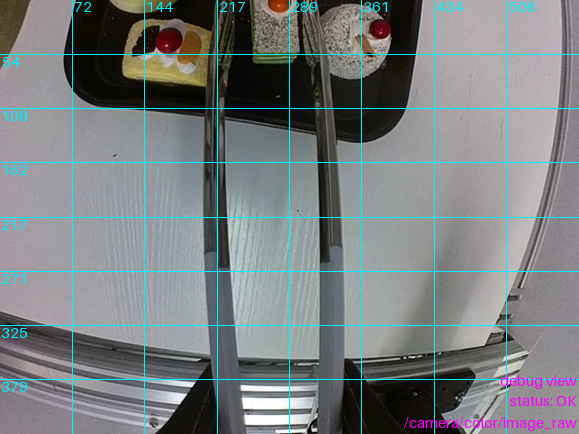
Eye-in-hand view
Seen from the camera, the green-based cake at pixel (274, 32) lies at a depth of 16.2 cm.
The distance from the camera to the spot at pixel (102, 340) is 25.0 cm.
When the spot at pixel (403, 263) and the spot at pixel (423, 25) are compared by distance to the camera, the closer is the spot at pixel (423, 25).
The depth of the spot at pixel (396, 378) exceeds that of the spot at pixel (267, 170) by 7.4 cm.
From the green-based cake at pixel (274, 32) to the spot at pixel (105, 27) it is 12.9 cm.
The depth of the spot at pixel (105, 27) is 17.3 cm.
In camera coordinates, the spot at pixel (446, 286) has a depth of 27.6 cm.
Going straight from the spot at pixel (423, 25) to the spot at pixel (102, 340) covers 39.9 cm.
